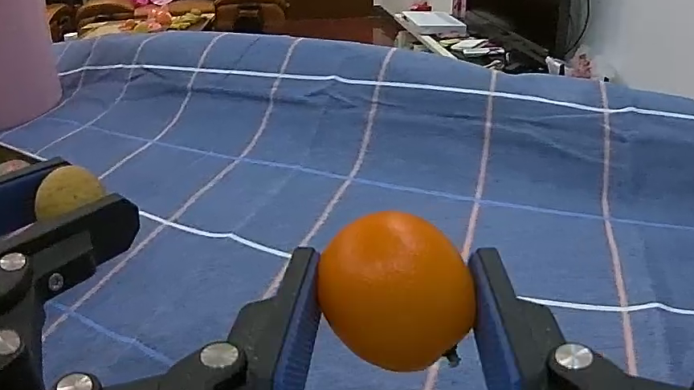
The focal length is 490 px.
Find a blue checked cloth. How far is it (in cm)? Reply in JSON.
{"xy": [619, 206], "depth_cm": 31.5}
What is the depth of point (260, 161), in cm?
36.2
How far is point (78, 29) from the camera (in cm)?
297.5
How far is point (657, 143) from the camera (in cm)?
32.3
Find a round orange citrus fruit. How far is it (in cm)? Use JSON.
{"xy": [396, 290], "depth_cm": 10.1}
